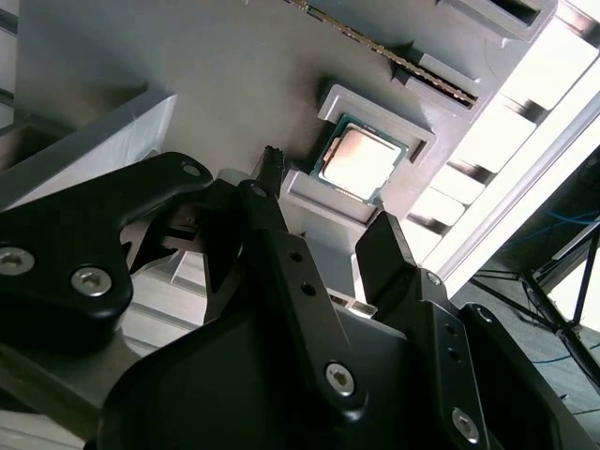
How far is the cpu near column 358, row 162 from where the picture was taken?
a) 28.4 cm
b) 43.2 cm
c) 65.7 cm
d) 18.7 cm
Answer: d
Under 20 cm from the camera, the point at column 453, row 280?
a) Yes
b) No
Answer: b
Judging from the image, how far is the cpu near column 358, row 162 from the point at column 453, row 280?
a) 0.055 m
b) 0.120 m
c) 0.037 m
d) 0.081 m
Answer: b
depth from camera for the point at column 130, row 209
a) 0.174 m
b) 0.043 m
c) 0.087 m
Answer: c
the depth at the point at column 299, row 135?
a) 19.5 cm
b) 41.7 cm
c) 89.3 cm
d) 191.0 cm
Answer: a
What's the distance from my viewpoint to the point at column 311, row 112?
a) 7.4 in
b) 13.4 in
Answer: a
